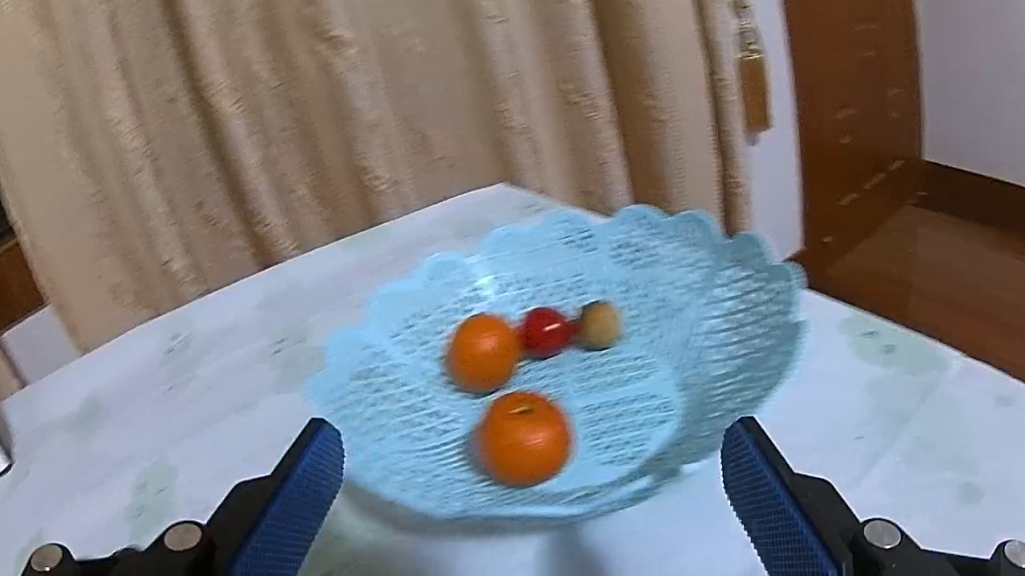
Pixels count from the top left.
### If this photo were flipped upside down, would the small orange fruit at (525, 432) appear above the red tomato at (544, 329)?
yes

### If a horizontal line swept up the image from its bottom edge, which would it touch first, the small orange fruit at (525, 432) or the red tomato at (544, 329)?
the small orange fruit

